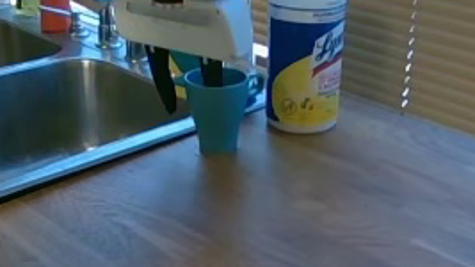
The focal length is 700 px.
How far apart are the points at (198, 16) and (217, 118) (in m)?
0.14
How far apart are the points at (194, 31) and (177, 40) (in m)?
0.04
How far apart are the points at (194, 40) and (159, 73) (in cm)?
9.8
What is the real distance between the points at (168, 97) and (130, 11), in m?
0.12
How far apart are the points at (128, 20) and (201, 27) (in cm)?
12.2
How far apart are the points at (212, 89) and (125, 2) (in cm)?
15.6
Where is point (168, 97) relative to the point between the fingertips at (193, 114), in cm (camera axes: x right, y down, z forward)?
-3.3, -2.4, 0.0
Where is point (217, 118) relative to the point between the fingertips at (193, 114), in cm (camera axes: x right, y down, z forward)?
3.4, 0.9, -2.5
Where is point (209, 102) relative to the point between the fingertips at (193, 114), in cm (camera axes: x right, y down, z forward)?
2.4, -0.8, -4.6
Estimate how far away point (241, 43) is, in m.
0.81
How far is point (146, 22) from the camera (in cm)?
87.2
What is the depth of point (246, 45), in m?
0.81
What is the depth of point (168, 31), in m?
0.86
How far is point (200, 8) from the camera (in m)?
0.81
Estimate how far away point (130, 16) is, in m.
0.88
